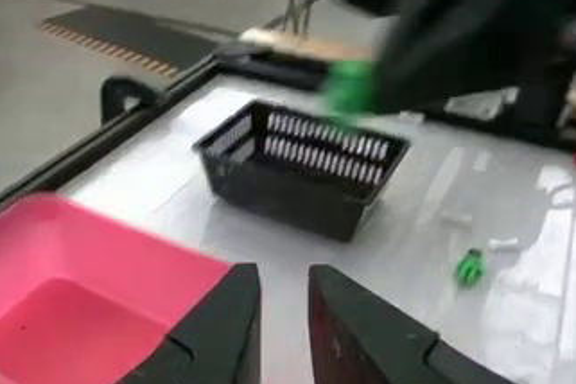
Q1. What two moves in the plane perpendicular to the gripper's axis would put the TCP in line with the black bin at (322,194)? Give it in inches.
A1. 2.2 in right, 3.9 in down

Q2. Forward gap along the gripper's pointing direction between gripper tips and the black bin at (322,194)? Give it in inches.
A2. roughly 12.3 in

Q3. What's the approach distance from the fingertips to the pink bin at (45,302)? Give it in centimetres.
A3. roughly 25.5 cm

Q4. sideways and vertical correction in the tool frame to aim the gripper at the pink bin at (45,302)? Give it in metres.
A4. 0.141 m left, 0.157 m down

